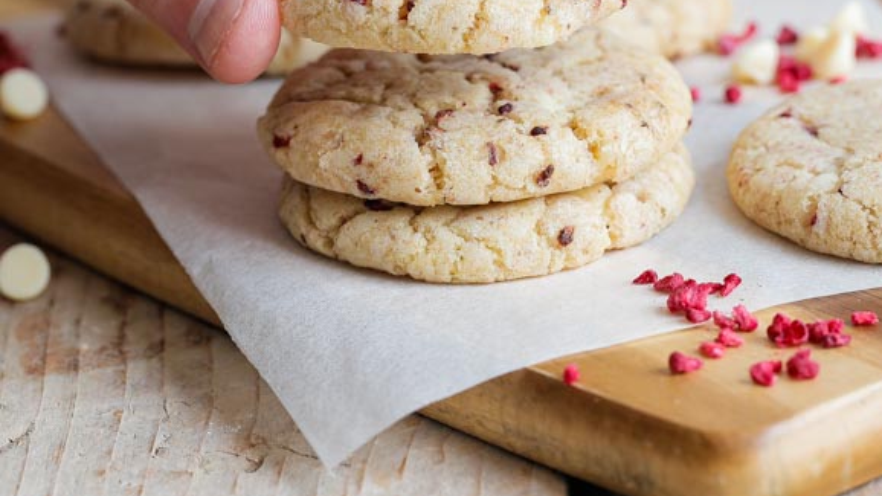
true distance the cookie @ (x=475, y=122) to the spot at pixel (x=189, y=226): 6.1 cm.
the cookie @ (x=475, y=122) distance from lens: 48.8 cm.
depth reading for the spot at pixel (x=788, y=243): 49.6 cm.
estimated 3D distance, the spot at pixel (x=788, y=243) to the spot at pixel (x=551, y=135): 4.9 cm.
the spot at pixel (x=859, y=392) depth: 45.1 cm.
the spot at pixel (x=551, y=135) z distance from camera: 48.4 cm.
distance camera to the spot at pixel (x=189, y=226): 51.0 cm.
